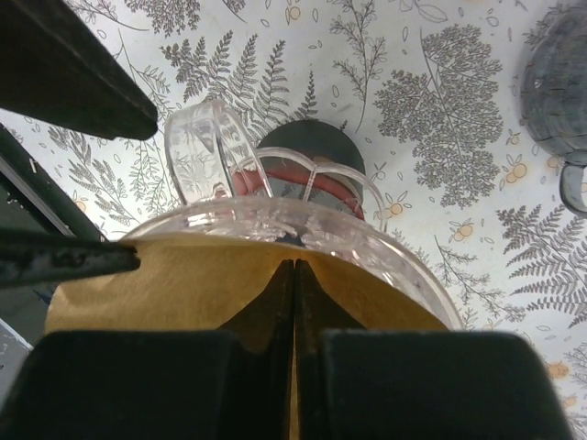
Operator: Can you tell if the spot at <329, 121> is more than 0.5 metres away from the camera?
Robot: no
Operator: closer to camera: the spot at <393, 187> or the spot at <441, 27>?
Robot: the spot at <441, 27>
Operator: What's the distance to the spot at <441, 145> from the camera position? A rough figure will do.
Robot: around 0.27 metres
